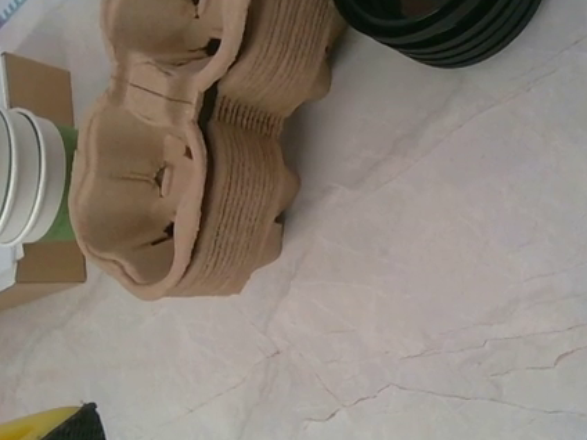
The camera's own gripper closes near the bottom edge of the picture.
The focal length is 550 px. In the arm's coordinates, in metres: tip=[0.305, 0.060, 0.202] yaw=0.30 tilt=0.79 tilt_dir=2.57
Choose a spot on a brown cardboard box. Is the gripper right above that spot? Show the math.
Brown cardboard box: at (53, 266)
Where the gripper would land: (569, 340)
Gap right in the image ≈ -0.399 m
Gap up in the image ≈ 0.047 m
Image right, in the arm's axes = (cos(yaw), sin(yaw)) = (cos(0.30), sin(0.30)) = (0.955, 0.296)
Image up, in the arm's axes = (-sin(yaw), cos(yaw)) = (-0.296, 0.955)
Move = gap right * image right + gap up * image up = -0.399 * (0.955, 0.296) + 0.047 * (-0.296, 0.955) = (-0.395, -0.073) m
Target = tip + move = (0.305, 0.060) + (-0.395, -0.073) = (-0.090, -0.013) m
Length of the move = sqrt((-0.395)^2 + (-0.073)^2) = 0.402 m
Lined up (within 0.02 m)? 0.402 >= 0.02, so no
